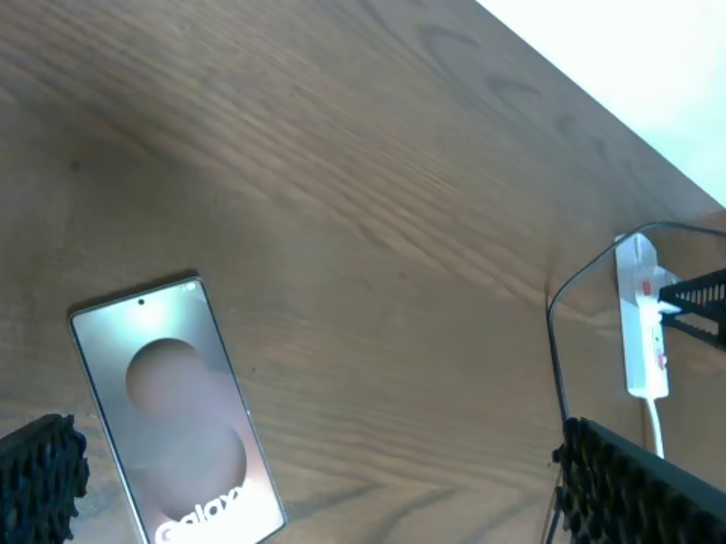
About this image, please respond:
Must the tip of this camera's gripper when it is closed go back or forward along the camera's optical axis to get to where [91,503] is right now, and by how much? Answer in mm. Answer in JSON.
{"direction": "forward", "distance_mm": 148}

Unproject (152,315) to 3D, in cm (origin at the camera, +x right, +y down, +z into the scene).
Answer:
(-12.1, 2.5, 27.3)

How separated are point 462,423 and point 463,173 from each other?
9.44 inches

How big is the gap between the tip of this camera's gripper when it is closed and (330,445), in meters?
0.26

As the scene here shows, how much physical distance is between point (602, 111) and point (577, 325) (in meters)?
0.36

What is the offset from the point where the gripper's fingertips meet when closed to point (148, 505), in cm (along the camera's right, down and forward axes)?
(-10.9, 9.2, 16.1)

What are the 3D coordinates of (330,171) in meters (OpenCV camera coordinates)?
(-0.027, -0.080, 0.390)

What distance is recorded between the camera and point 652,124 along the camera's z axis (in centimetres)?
77.8

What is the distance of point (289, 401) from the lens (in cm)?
32.5

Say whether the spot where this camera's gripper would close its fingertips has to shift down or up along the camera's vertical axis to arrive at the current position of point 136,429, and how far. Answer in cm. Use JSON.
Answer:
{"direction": "down", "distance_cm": 5.2}

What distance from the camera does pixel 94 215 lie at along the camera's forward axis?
0.893 feet

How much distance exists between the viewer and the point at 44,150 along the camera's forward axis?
26.3 cm

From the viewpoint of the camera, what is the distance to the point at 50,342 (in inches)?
9.68

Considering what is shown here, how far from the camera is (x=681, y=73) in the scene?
0.68 meters

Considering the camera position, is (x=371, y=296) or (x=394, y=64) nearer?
(x=371, y=296)

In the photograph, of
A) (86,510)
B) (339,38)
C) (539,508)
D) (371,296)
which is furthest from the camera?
(539,508)

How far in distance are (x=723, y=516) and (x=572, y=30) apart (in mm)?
681

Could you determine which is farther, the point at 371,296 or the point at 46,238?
the point at 371,296

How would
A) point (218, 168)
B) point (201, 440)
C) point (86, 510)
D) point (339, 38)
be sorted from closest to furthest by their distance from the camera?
point (86, 510) → point (201, 440) → point (218, 168) → point (339, 38)

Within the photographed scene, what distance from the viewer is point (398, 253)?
41.7cm

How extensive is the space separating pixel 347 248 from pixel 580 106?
487 mm

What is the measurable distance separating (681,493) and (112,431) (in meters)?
0.26

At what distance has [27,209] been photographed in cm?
25.2

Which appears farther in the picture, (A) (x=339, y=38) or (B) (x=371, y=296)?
(A) (x=339, y=38)

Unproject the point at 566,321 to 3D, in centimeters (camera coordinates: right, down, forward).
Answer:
(22.3, 5.4, 55.6)

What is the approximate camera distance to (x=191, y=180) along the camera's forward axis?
31.4cm

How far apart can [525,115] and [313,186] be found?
341 mm
